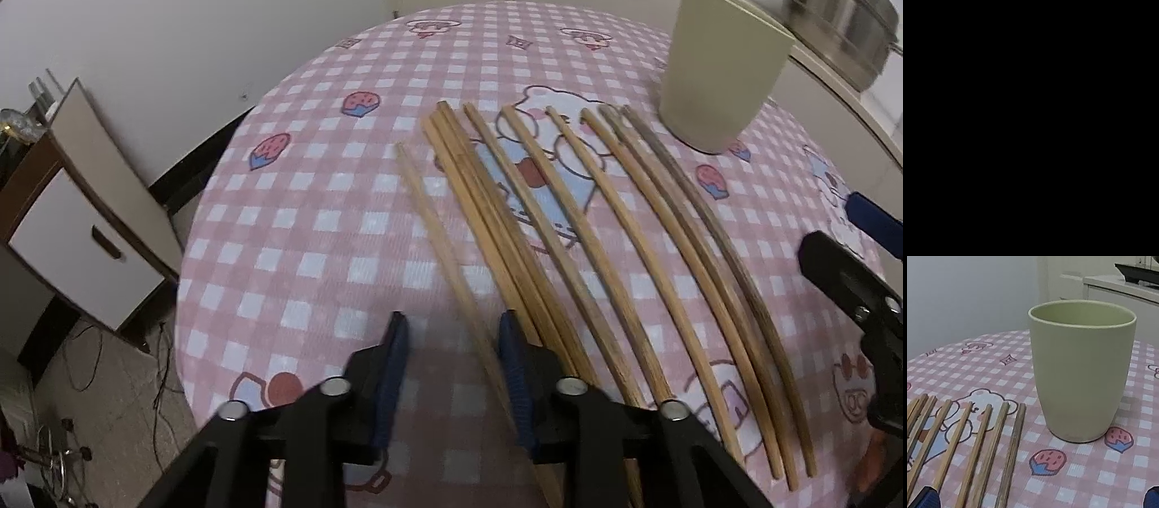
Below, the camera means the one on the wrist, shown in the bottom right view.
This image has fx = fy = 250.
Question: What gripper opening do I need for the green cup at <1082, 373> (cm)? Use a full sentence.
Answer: Width-wise, the green cup at <1082, 373> comes in at 6.9 centimetres.

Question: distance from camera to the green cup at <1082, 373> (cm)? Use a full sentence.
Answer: The green cup at <1082, 373> is at a depth of 16.0 centimetres.

